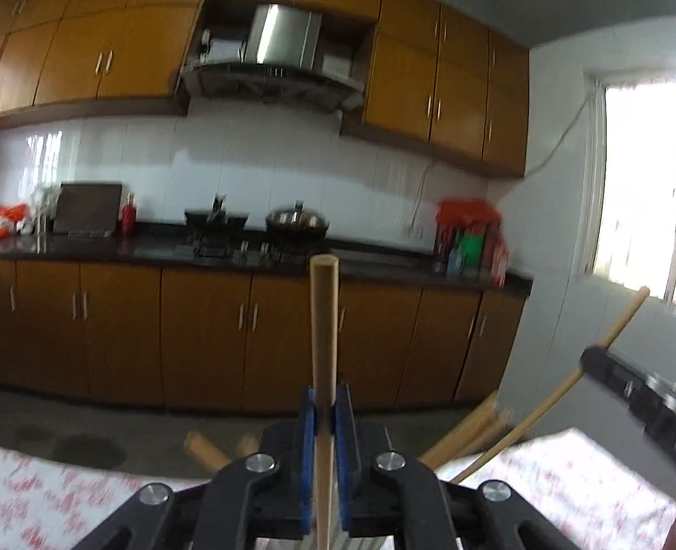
closest to lens, the spot at pixel 473,51 or the wooden chopstick at pixel 324,350 = The wooden chopstick at pixel 324,350
the spot at pixel 594,403 vs the spot at pixel 541,95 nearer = The spot at pixel 594,403
measured depth of the spot at pixel 260,226 = 1.86 m
the wooden chopstick at pixel 324,350 / the spot at pixel 473,51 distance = 2.20 m
